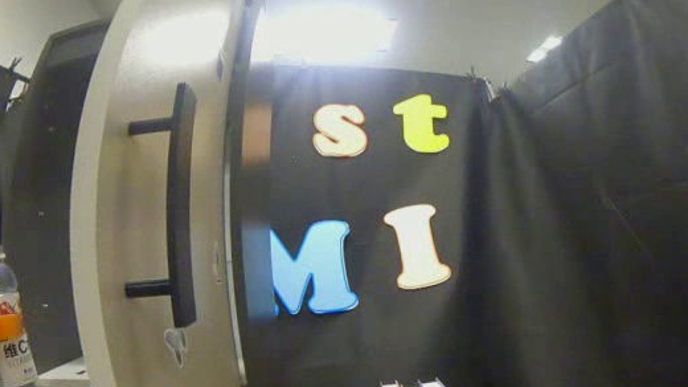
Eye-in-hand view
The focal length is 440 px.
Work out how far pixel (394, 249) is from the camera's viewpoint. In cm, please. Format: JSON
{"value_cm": 45.4}
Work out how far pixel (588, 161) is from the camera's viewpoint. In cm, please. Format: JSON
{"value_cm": 33.2}
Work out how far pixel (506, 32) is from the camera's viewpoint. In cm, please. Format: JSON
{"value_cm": 97.8}
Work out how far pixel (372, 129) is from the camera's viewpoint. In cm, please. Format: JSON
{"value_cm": 51.4}
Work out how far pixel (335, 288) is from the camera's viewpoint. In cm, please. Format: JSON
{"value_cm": 43.2}
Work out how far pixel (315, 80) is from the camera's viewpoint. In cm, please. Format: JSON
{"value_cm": 52.7}
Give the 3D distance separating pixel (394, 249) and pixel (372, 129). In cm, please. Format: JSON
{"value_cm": 17.1}
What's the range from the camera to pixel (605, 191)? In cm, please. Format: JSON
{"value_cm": 31.0}
